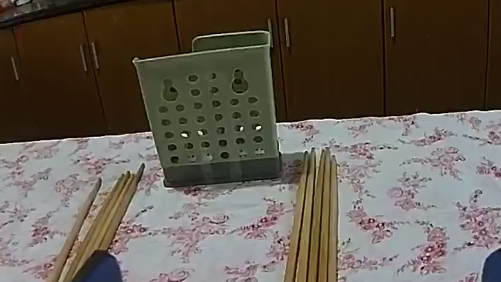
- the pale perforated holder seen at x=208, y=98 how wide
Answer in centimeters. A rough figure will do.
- 13 cm
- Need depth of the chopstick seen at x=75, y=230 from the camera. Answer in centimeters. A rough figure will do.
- 39 cm
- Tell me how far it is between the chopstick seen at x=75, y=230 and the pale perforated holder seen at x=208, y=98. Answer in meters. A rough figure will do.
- 0.19 m
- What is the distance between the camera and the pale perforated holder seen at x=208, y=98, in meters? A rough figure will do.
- 0.42 m
